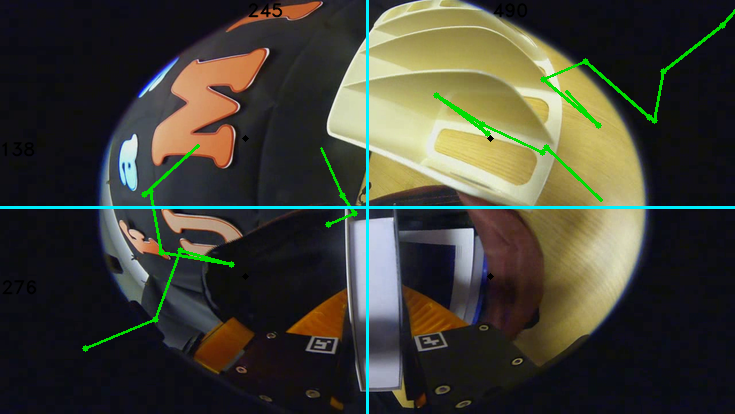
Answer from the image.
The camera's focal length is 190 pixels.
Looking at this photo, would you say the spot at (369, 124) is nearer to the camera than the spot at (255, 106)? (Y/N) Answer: Y
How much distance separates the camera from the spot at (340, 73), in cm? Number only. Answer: 33.5
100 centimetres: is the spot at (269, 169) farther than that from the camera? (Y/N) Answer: N
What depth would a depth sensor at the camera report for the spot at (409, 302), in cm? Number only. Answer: 10.9
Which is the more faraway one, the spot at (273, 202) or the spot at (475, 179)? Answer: spot at (273, 202)
